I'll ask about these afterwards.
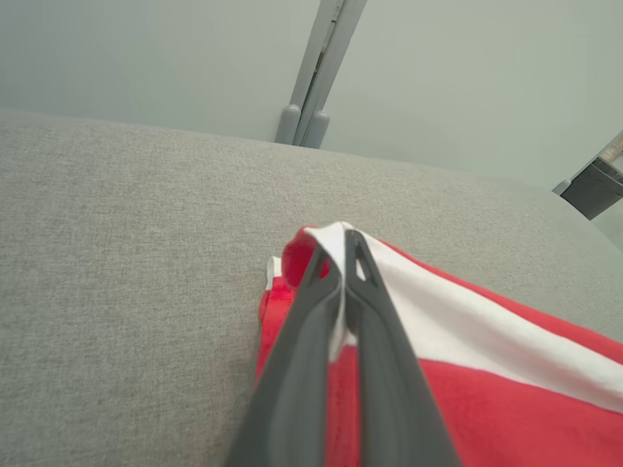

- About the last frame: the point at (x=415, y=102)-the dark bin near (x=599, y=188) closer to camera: The point at (x=415, y=102)
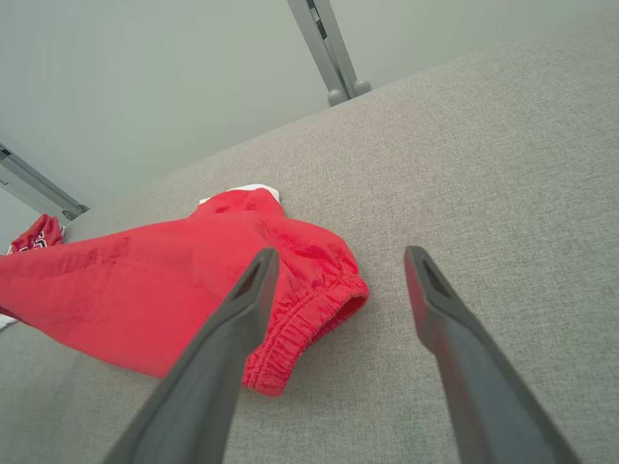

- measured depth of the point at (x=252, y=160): 43.6 centimetres
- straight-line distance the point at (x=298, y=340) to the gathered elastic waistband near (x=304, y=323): 1.0 centimetres
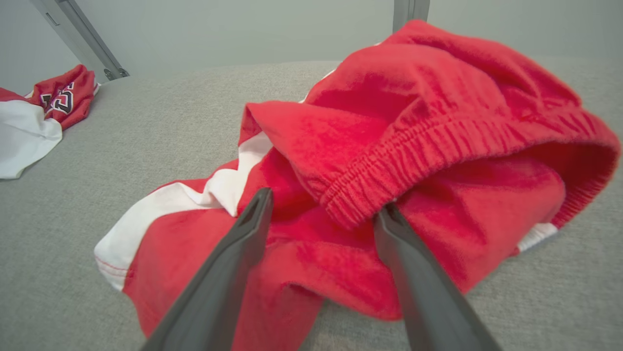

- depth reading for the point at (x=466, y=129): 8.3 centimetres
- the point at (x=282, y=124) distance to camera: 11.5 centimetres
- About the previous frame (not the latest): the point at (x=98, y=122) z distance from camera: 89.7 centimetres
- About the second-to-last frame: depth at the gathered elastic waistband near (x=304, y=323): 17.6 centimetres
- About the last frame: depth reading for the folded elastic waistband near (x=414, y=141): 8.6 centimetres
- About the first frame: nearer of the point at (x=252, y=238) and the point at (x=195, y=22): The point at (x=252, y=238)
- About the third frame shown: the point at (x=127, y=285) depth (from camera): 14.6 centimetres
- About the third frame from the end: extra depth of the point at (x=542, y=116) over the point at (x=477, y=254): 52.0 centimetres
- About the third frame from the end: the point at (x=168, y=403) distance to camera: 14.9 centimetres
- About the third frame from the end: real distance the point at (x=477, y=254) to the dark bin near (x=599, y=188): 113.8 centimetres
